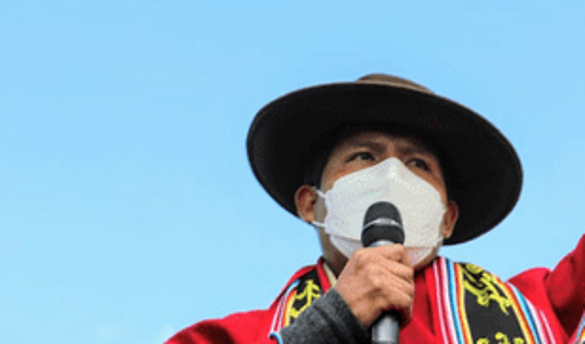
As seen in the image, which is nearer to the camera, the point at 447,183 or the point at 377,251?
the point at 377,251

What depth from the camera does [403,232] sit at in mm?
4430

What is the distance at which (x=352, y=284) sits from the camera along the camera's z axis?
4.03 meters

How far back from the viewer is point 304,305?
442cm

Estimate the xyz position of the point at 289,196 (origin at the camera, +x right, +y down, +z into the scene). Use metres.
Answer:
(-0.01, 0.08, 5.17)

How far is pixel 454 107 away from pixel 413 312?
0.82 m

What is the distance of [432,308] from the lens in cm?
435

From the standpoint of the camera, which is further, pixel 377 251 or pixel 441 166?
pixel 441 166

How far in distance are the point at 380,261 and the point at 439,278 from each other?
0.42 metres

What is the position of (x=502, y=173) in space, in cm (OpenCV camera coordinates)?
(68, 1, 508)

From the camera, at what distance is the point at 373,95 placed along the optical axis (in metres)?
4.86

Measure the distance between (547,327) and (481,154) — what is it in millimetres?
852

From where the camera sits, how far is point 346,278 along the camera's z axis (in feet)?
13.3

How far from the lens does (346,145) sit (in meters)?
4.86

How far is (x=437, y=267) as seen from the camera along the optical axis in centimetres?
450

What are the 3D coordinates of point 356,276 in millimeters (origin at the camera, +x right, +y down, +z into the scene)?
(165, 270, 4045)

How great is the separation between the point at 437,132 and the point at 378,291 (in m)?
1.07

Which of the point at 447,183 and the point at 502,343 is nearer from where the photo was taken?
the point at 502,343

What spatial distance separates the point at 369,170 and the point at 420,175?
0.16 meters

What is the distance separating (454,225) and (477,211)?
92 millimetres

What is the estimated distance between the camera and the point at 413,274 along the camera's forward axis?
436cm
